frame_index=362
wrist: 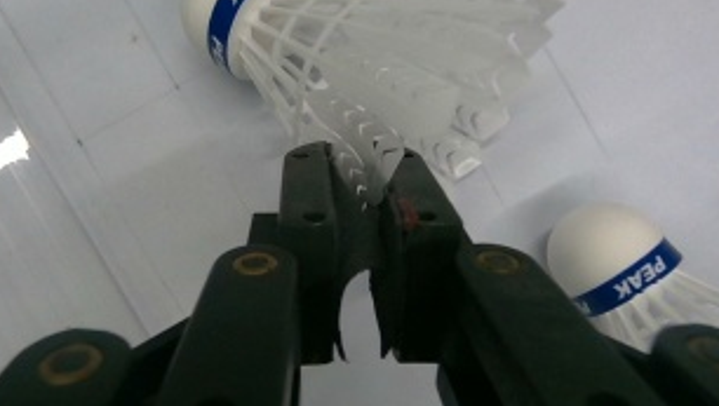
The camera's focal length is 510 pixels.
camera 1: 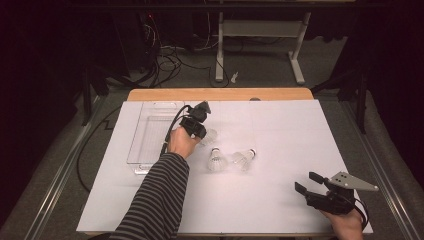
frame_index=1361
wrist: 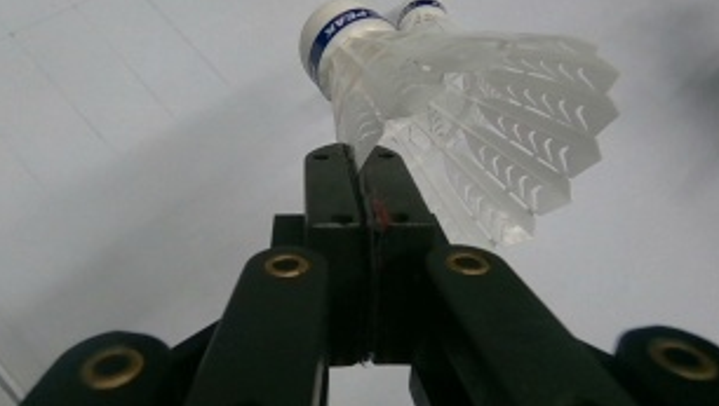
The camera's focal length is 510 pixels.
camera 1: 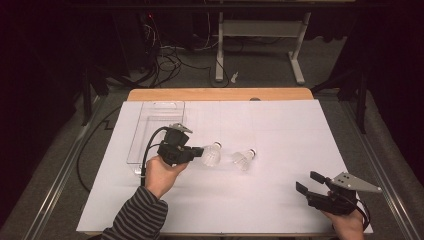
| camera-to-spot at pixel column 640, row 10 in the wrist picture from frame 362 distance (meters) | 0.143 |
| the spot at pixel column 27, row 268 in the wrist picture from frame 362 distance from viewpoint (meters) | 0.128 |
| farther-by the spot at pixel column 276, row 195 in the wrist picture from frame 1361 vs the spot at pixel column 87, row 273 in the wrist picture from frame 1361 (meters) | 0.038 |
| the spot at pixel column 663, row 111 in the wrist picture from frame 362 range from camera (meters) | 0.144 |
